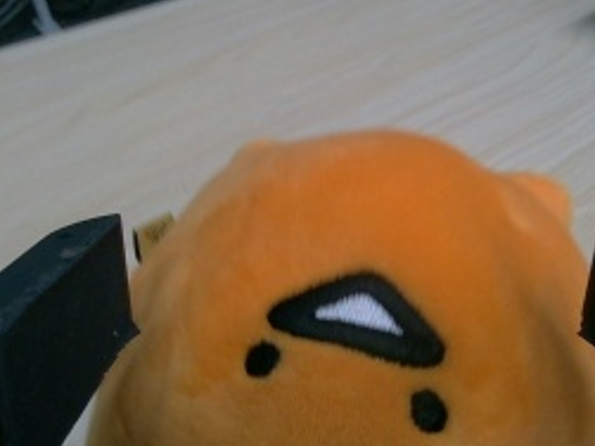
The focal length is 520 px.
Prompt: Verify: the surface at (41, 418) has smaller depth from the camera than the surface at (129, 148).
1) Yes
2) No
Response: 1) Yes

Prompt: How far apart are the surface at (477, 60) and the surface at (8, 32) in real space, point to point?
1) 381 centimeters
2) 744 centimeters
3) 195 centimeters
Response: 3) 195 centimeters

Prompt: Guess how far the surface at (100, 98) is from the lens.
1) 22 centimeters
2) 65 centimeters
3) 32 centimeters
4) 45 centimeters
Response: 3) 32 centimeters

